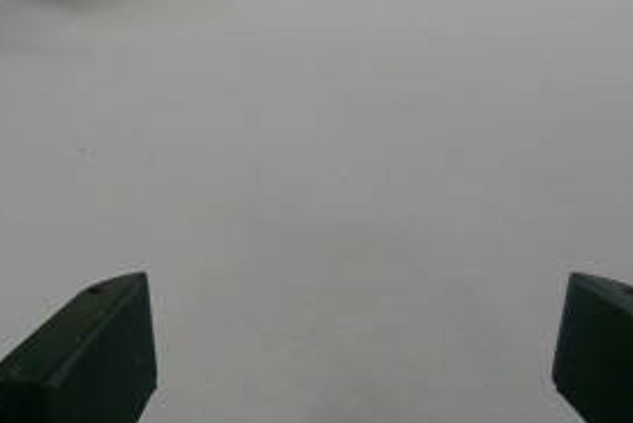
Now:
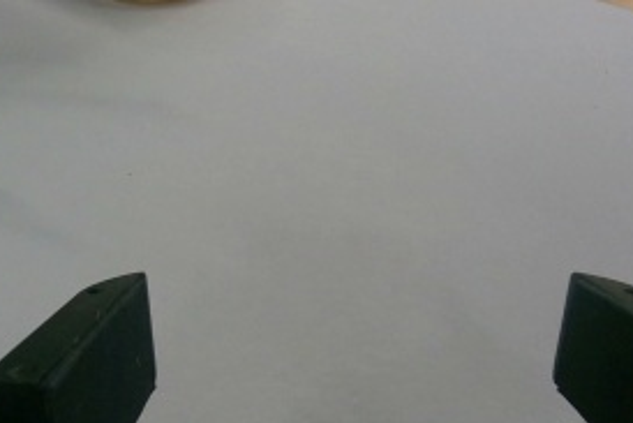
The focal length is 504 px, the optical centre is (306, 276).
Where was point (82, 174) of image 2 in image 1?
[33, 151]
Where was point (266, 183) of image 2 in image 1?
[214, 150]
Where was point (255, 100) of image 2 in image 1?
[205, 72]
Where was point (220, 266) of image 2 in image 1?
[167, 230]
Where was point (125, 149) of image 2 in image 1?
[76, 125]
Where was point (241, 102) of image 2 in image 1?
[191, 75]
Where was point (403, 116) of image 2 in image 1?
[351, 79]
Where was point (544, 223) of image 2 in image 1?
[489, 171]
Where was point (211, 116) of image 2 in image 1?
[161, 90]
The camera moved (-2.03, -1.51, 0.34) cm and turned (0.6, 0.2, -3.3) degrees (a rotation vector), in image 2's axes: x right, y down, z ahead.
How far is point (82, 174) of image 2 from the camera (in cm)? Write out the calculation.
Match in image 1: (33, 151)
Lens distortion: small
With the camera's turn undone = (33, 151) rotated by (-0.6, -0.2, 3.3) degrees = (39, 141)
Disparity in x = 39 − 82 = -43 px
Pixels from centre = 39 − 306 = -267 px
Depth = (focal length × move right − pixels from centre × move ahead) / disparity = (504 × (-2.03) − (-267) × 0.34) / (-43) = (-1023.12 − (-90.78)) / (-43) = -932.34 / (-43) = 21.7 cm
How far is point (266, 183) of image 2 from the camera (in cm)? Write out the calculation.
Match in image 1: (214, 150)
Lens distortion: small
With the camera's turn undone = (214, 150) rotated by (-0.6, -0.2, 3.3) degrees = (220, 150)
Disparity in x = 220 − 266 = -46 px
Pixels from centre = 220 − 306 = -86 px
Depth = (focal length × move right − pixels from centre × move ahead) / disparity = (504 × (-2.03) − (-86) × 0.34) / (-46) = (-1023.12 − (-29.24)) / (-46) = -993.88 / (-46) = 21.6 cm
